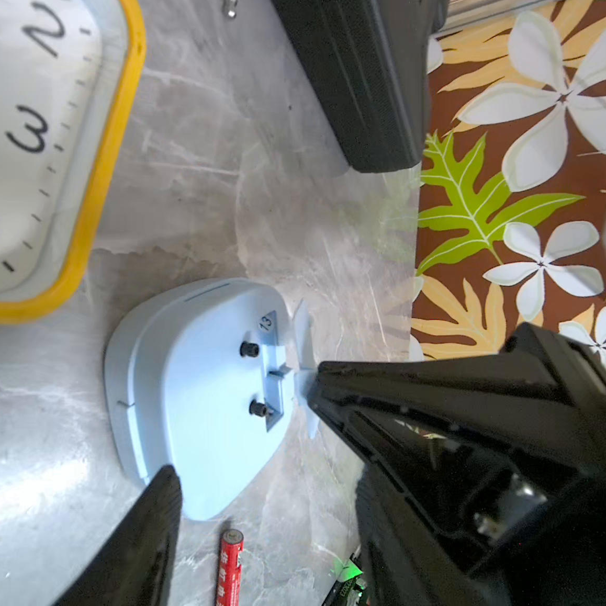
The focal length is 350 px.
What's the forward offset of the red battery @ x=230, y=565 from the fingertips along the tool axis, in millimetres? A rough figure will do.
About 57 mm.

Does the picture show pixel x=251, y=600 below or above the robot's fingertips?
Below.

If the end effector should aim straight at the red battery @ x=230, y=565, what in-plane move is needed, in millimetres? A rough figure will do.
23 mm to the left, then 148 mm down.

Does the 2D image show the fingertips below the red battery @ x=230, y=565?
No.

